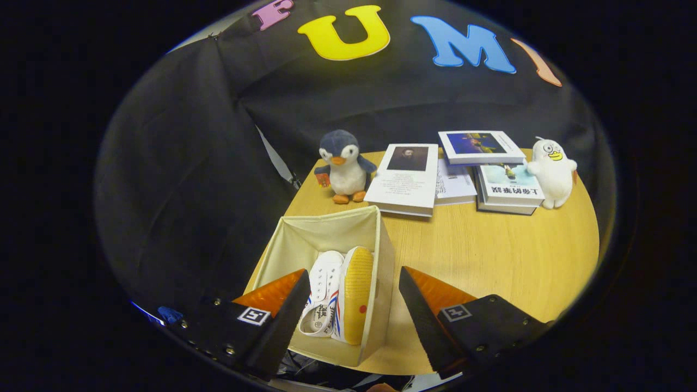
<question>Which sits in front relative to the camera, the round pale wooden table located at (490, 256) or the spot at (423, 189)?</question>
<answer>the round pale wooden table located at (490, 256)</answer>
<question>Which is closer to the camera if you compare the open cream fabric storage box located at (326, 234) and the loose spread located at (405, 179)?</question>
<answer>the open cream fabric storage box</answer>
<question>Is the spot at (391, 114) set back farther from the camera than the spot at (410, 200)? Return a boolean.</question>
<answer>true</answer>
<question>What's the distance to the spot at (303, 213) from the camera position? Round it. Say it as you would aloud.</question>
<answer>sixty centimetres</answer>
